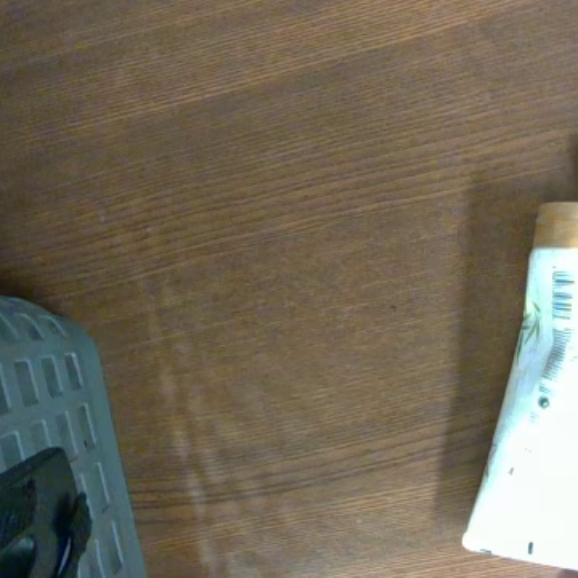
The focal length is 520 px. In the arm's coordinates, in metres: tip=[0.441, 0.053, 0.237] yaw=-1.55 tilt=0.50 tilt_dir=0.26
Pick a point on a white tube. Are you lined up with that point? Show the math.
White tube: at (532, 524)
Going straight down, the gripper lands at: (383, 352)
Offset right in the image ≈ 0.091 m
Offset up in the image ≈ -0.098 m
Image right, in the arm's axes = (cos(yaw), sin(yaw)) = (cos(-1.55), sin(-1.55)) = (0.021, -1.000)
Image up, in the arm's axes = (-sin(yaw), cos(yaw)) = (1.000, 0.021)
Move = offset right · image right + offset up · image up = 0.091 · (0.021, -1.000) + (-0.098) · (1.000, 0.021) = (-0.096, -0.093) m
Target = tip + move = (0.441, 0.053) + (-0.096, -0.093) = (0.345, -0.040) m
Distance to move = √((-0.096)² + (-0.093)²) = 0.134 m
Lined up (within 0.02 m)? 0.134 ≥ 0.02, so no
